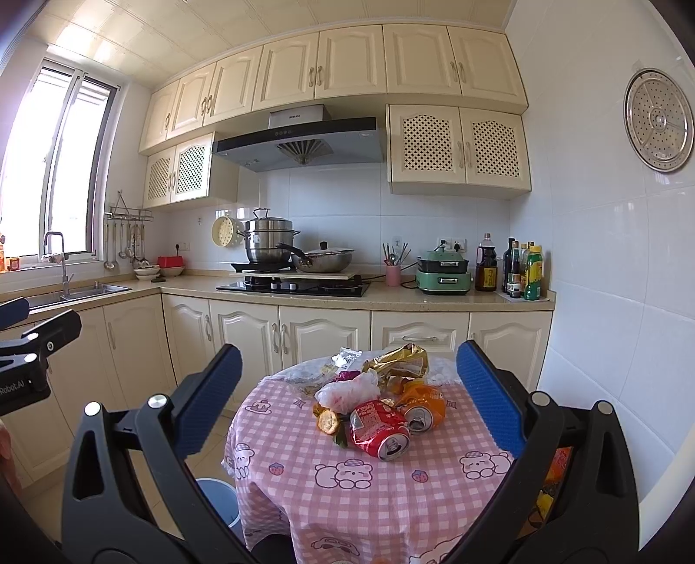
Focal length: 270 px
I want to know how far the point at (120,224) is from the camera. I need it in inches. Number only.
56.1

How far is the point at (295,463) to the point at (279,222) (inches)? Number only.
50.4

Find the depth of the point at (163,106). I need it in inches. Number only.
55.7

